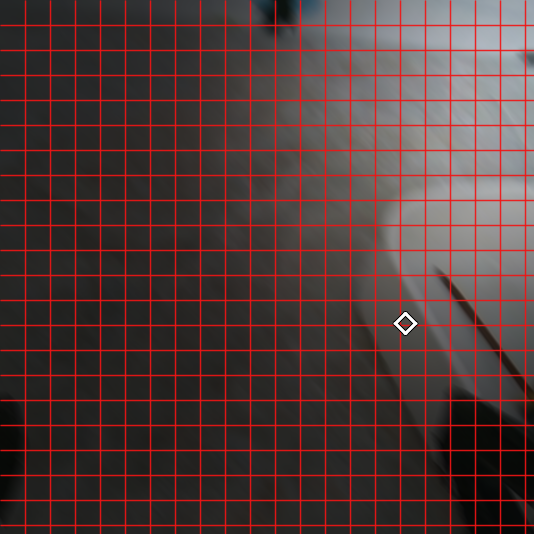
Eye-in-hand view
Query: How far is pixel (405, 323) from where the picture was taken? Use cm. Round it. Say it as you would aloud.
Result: Twenty-three centimetres.
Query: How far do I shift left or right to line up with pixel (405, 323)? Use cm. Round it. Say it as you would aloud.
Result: Nine centimetres right.
